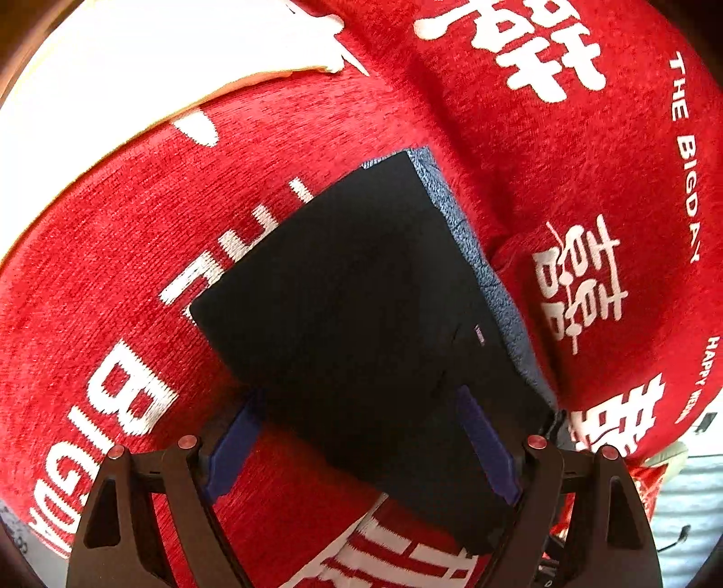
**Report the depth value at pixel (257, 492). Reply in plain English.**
Roughly 105 mm.

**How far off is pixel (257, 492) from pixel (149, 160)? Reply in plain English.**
161 mm or so.

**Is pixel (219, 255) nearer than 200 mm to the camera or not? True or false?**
True

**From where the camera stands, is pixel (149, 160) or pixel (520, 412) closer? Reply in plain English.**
Pixel (149, 160), by the look of it.

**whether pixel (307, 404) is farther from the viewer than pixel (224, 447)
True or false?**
True

